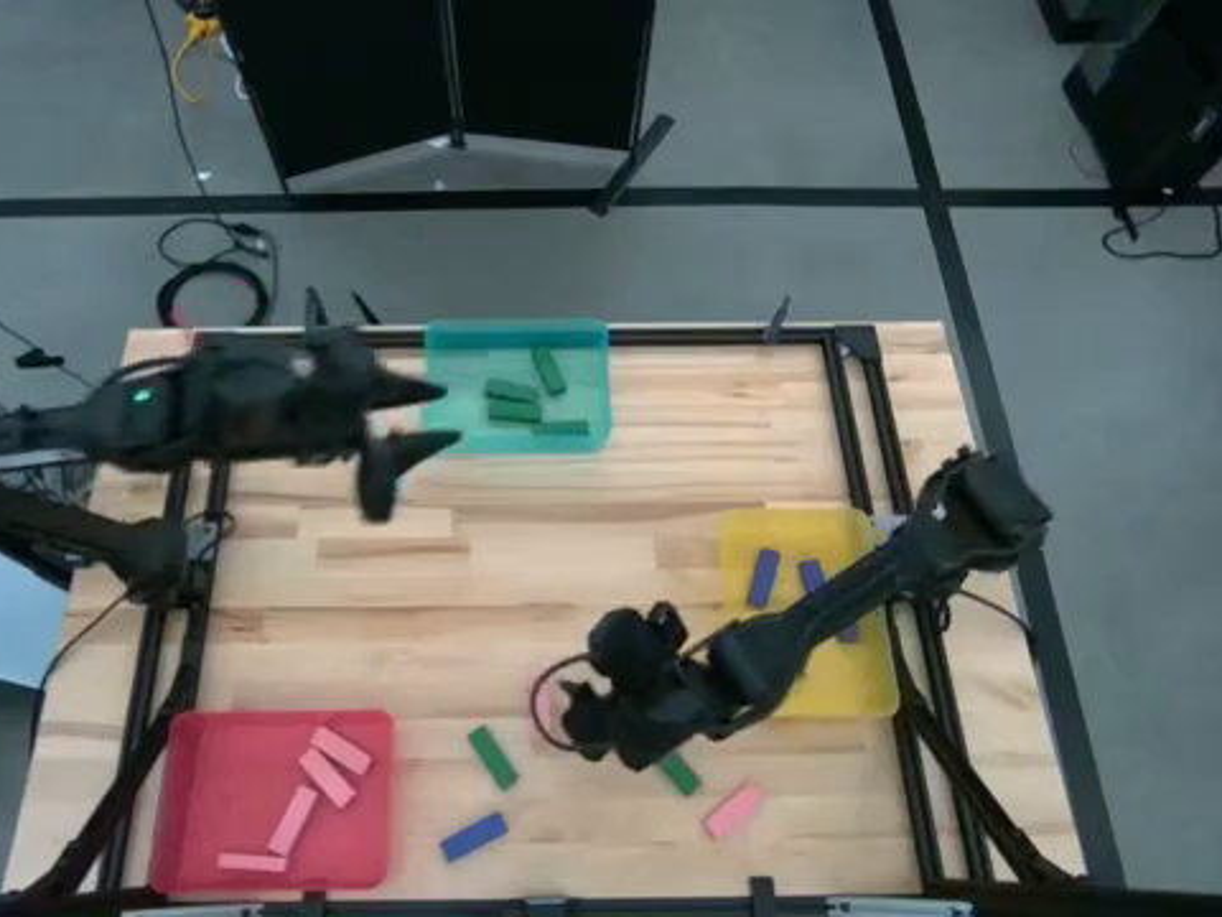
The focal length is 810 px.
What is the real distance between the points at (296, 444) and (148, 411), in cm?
11.4
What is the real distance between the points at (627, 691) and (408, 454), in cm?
33.4
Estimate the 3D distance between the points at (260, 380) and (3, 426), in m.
0.236
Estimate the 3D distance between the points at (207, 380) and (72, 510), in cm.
36.2
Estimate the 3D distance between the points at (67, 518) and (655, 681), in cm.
61.3
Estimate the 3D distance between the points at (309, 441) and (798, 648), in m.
0.447
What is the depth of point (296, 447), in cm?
67.4
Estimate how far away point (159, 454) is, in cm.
62.4
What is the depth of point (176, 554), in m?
0.917
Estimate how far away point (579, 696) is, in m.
0.831
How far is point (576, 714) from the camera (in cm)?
80.2
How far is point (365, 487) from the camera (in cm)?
64.6
